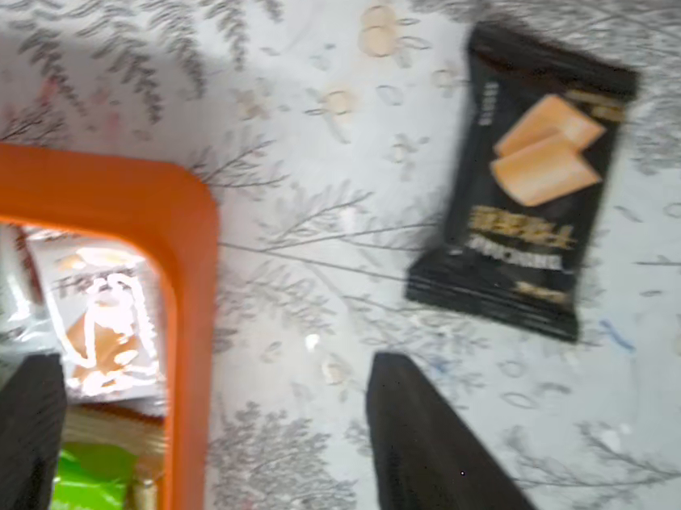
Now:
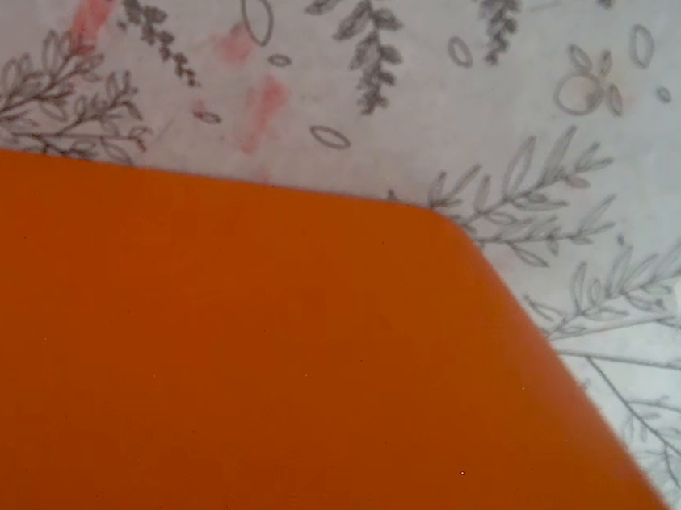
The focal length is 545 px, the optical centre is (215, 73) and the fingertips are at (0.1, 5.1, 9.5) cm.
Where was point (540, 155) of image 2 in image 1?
[236, 140]
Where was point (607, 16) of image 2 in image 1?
[243, 75]
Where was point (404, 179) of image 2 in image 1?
[177, 154]
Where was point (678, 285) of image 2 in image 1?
[339, 214]
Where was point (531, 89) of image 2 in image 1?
[221, 109]
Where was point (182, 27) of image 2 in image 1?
[79, 92]
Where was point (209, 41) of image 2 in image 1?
[89, 97]
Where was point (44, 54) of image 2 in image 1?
[33, 106]
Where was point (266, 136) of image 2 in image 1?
[115, 135]
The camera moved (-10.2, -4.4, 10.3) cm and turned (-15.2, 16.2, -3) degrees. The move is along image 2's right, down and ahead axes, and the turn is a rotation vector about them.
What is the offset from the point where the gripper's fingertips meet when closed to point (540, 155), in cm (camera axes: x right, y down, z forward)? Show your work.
Match in image 1: (236, 140)
Lens distortion: small
Corrected for the turn = (236, 140) rotated by (15.2, -16.2, 3) degrees = (78, -10)
Shift in x = 78 - 540 = -462 px
Pixels from centre = 78 - 215 = -137 px
Depth = (focal length * move right - pixels from centre * move ahead) / shift = (545 * (-10.2) - (-137) * 10.3) / (-462) = (-5559 - (-1411.1)) / (-462) = -4147.9 / (-462) = 9.0 cm
Right of the camera = (x - centre x) * depth / focal length = (540 - 215) * 9.0 / 545 = 5.4 cm
Down from the camera = (y - centre y) * depth / focal length = (155 - 73) * 9.0 / 545 = 1.4 cm
Offset = (right, down, depth) - fingertips = (5.4, 1.4, 9.0) - (0.1, 5.1, 9.5) = (5.3, -3.7, -0.5) cm
Between the fingers? no
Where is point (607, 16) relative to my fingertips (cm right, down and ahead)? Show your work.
Match in image 1: (243, 75)
Lens distortion: small
Corrected for the turn = (243, 75) rotated by (15.2, -16.2, 3) degrees = (88, -78)
Shift in x = 88 - 607 = -519 px
Pixels from centre = 88 - 215 = -127 px
Depth = (focal length * move right - pixels from centre * move ahead) / shift = (545 * (-10.2) - (-127) * 10.3) / (-519) = (-5559 - (-1308.1)) / (-519) = -4250.9 / (-519) = 8.2 cm
Right of the camera = (x - centre x) * depth / focal length = (607 - 215) * 8.2 / 545 = 5.9 cm
Down from the camera = (y - centre y) * depth / focal length = (16 - 73) * 8.2 / 545 = -0.9 cm
Offset = (right, down, depth) - fingertips = (5.9, -0.9, 8.2) - (0.1, 5.1, 9.5) = (5.8, -6.0, -1.3) cm
Between the fingers? no
